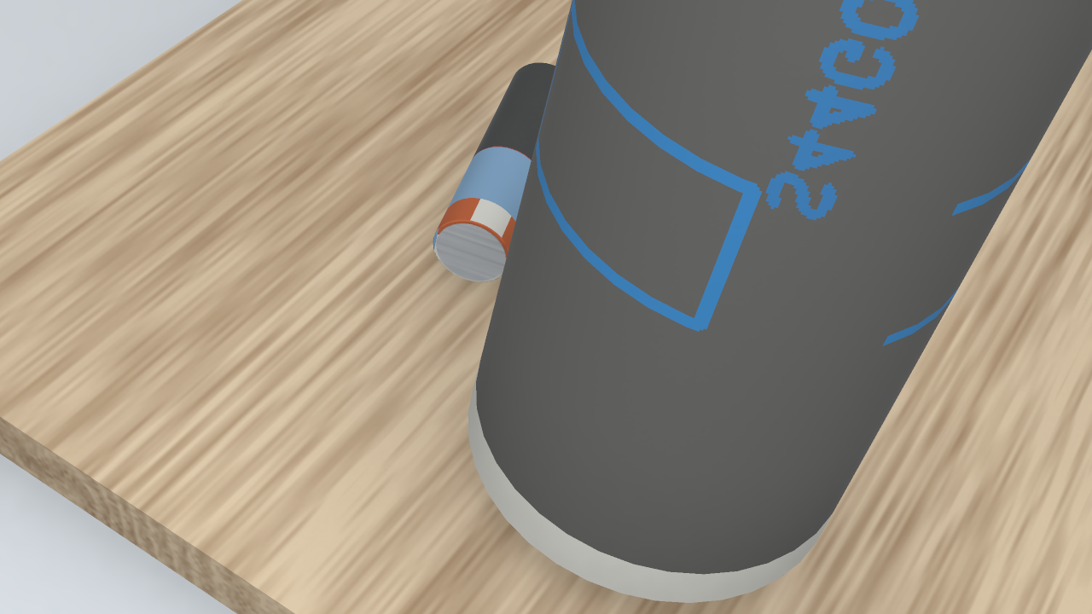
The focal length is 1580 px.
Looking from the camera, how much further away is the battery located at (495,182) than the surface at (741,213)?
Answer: 99 millimeters.
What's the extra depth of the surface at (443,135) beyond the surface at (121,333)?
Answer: 50 millimeters.
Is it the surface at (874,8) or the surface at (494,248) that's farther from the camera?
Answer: The surface at (494,248).
